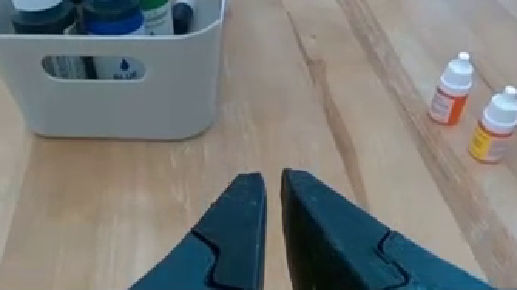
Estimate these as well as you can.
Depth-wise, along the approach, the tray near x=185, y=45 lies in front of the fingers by 17 cm.
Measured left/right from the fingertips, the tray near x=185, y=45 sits 3 cm left.
